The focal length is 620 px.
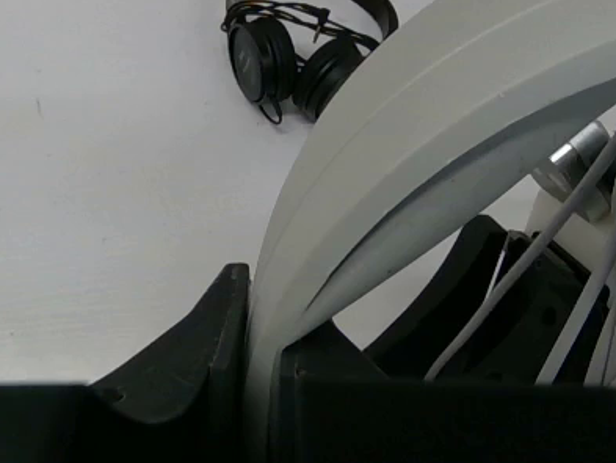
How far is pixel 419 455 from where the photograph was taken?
3.2 centimetres

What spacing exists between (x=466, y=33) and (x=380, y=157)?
0.023 meters

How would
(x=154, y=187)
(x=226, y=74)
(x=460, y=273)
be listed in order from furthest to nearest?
(x=226, y=74), (x=154, y=187), (x=460, y=273)

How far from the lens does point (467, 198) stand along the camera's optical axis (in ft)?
0.309

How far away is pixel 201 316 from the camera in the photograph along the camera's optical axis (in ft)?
0.348

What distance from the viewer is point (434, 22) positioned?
10.1 cm

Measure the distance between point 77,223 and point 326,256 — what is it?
403 millimetres

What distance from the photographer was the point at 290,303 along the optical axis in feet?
0.307

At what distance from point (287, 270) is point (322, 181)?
0.048 feet

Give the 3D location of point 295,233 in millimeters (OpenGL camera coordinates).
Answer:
(-2, 0, -96)

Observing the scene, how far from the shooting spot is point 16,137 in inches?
18.33

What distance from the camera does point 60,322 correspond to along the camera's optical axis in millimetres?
428

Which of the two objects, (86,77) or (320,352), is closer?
(320,352)

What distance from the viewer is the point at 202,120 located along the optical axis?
503mm

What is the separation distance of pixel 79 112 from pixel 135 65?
6.3 centimetres

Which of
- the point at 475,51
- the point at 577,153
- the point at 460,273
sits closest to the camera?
the point at 475,51

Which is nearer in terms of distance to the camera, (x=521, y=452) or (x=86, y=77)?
(x=521, y=452)

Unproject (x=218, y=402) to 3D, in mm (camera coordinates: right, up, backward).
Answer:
(-11, -21, -75)

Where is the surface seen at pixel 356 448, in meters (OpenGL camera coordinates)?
(0.002, -0.011, -0.032)

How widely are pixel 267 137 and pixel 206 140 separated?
0.051m

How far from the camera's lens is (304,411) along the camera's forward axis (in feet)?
0.110

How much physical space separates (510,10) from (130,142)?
431 millimetres

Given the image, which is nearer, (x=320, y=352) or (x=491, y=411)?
(x=491, y=411)
